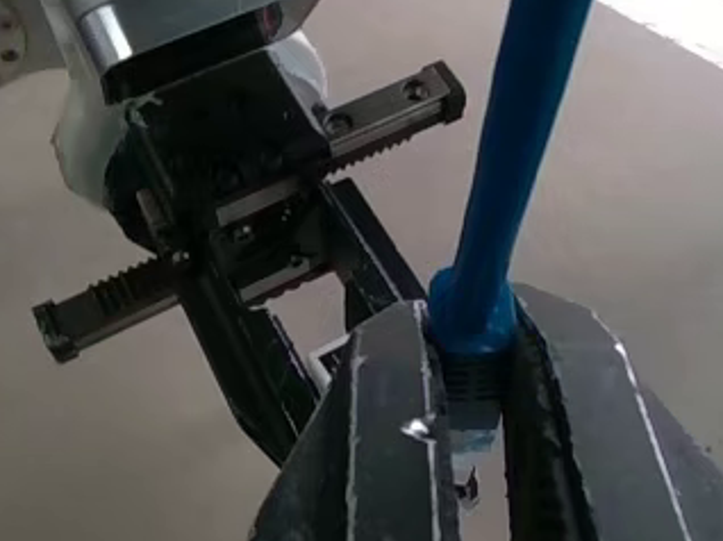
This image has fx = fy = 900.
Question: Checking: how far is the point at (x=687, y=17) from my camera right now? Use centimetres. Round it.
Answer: 34 centimetres

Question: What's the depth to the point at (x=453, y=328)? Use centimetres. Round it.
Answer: 9 centimetres

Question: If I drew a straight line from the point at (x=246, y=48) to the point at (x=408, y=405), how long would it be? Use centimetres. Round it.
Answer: 12 centimetres

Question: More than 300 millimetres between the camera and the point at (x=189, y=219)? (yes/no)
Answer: No

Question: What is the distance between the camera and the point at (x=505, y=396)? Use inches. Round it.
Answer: 3 inches

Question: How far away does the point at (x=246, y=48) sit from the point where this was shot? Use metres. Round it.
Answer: 0.17 metres

